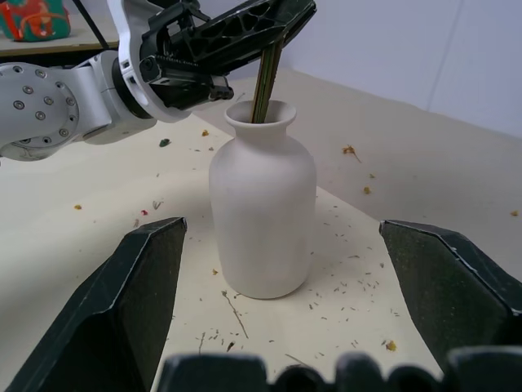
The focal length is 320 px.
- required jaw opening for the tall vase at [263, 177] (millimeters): 73
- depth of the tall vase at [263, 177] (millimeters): 199
